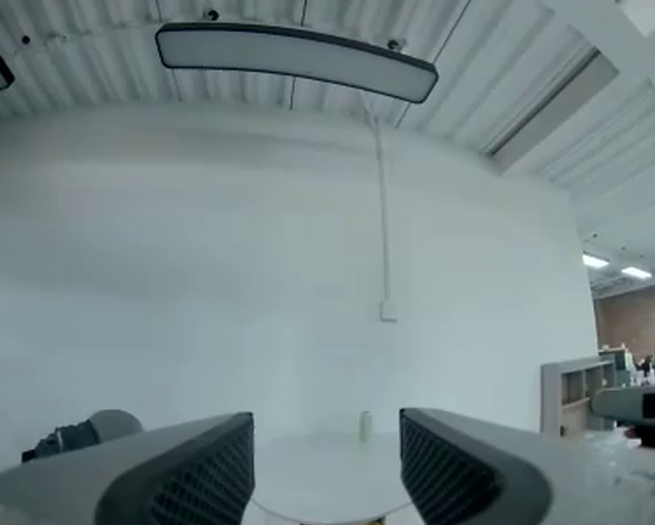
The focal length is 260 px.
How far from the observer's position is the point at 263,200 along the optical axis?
1260 millimetres

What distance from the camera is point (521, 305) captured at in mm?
1415

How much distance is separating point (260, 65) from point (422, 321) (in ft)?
4.425

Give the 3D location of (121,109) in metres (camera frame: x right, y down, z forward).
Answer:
(-1.257, -0.968, 1.263)

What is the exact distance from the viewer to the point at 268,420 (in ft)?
3.183

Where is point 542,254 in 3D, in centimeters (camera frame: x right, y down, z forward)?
(152.0, -7.3, 158.9)

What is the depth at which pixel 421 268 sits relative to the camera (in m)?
1.330

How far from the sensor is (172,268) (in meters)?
1.072

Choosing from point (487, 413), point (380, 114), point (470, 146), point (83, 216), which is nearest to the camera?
point (83, 216)

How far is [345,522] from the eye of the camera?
0.417 metres

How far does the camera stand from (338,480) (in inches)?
24.11

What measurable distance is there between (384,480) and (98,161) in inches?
75.87

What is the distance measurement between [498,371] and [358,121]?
169.4cm

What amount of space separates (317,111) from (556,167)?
1929 mm

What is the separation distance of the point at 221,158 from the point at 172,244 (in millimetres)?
520

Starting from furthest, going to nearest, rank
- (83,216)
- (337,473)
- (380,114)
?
(380,114) → (83,216) → (337,473)

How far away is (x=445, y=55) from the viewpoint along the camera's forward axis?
1.104 metres

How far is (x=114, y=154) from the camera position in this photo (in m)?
1.169

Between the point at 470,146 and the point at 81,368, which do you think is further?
the point at 470,146

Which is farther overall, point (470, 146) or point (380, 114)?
point (470, 146)

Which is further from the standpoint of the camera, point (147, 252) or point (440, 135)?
point (440, 135)

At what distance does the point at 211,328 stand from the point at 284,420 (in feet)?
1.639

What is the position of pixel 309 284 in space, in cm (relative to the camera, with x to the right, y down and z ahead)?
(-8.3, 9.9, 118.1)
